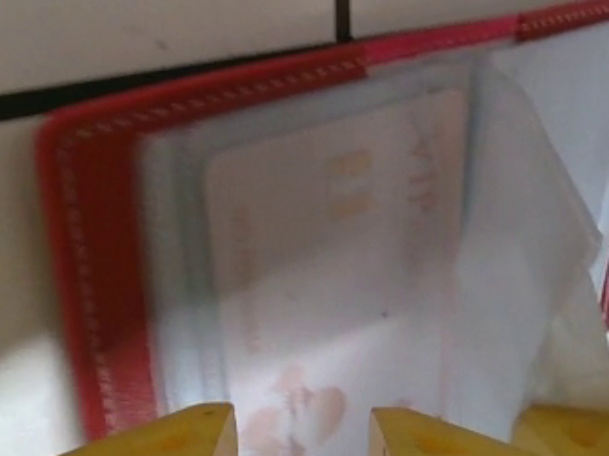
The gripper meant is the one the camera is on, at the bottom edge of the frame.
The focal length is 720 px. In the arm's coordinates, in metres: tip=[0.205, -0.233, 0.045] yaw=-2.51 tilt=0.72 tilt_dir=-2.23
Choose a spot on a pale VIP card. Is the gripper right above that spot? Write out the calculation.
Pale VIP card: at (335, 218)
Where the gripper would land: (182, 351)
Error right in the picture ≈ 0.030 m
Error up in the picture ≈ 0.016 m
Picture right, in the arm's axes = (cos(yaw), sin(yaw)) = (cos(-2.51), sin(-2.51)) = (-0.807, -0.590)
Picture up, in the arm's axes = (-sin(yaw), cos(yaw)) = (0.590, -0.807)
Move = error right · picture right + error up · picture up = 0.030 · (-0.807, -0.590) + 0.016 · (0.590, -0.807) = (-0.015, -0.031) m
New position = tip + move = (0.205, -0.233) + (-0.015, -0.031) = (0.190, -0.264) m
Length of the move = √((-0.015)² + (-0.031)²) = 0.034 m
Lined up (within 0.02 m)? 0.034 ≥ 0.02, so no
